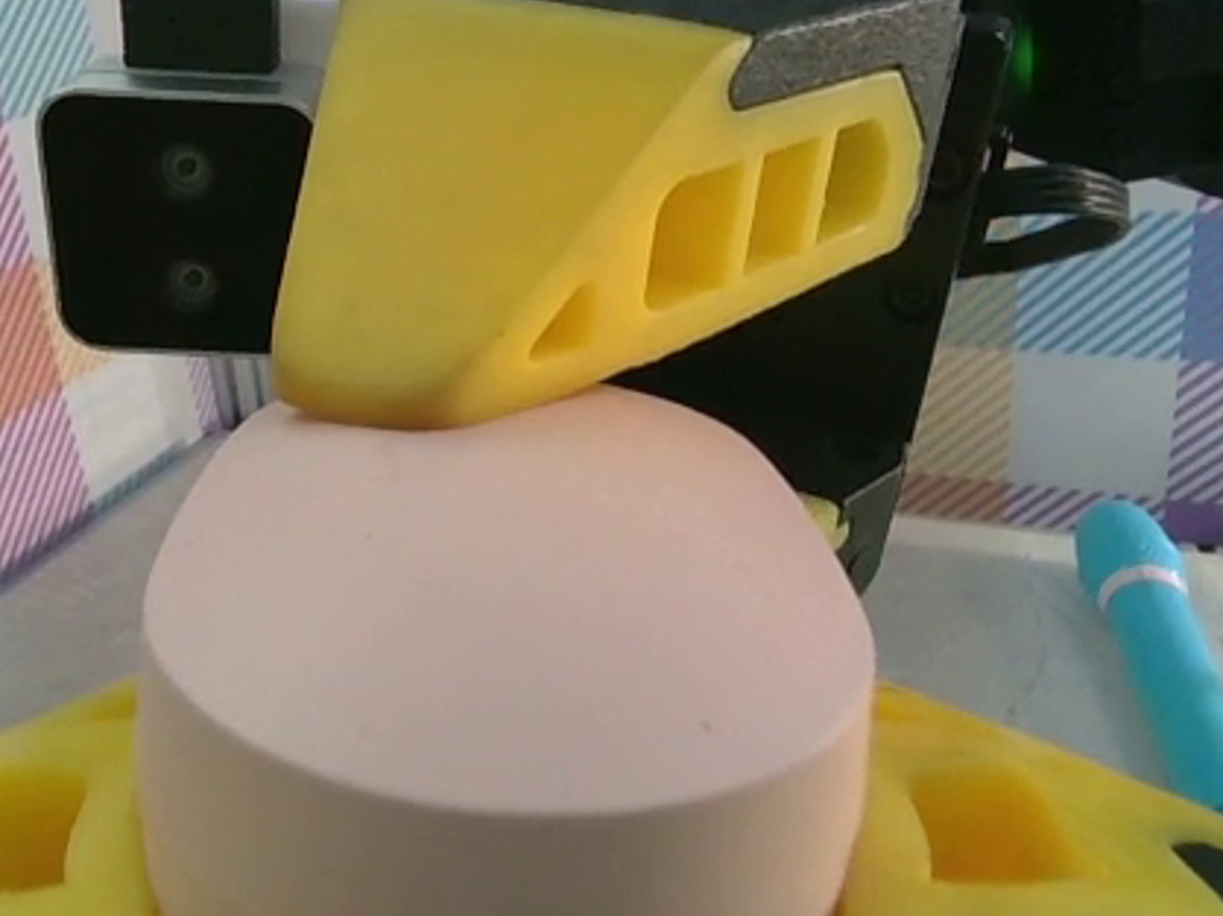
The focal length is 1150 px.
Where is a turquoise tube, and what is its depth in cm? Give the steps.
Position in the image: (1171, 654)
Endpoints: (1138, 706), (1221, 670)
Size in the image = √((1221 - 1138)² + (706 - 670)²) = 90 px
Real size ≈ 3.6 cm
Distance from the camera = focal length × real size / size in the image = 1150 × 3.6 / 90 = 46.0 cm
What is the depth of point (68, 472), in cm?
76.1
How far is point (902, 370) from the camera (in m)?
0.144
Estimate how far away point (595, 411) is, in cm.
8.0
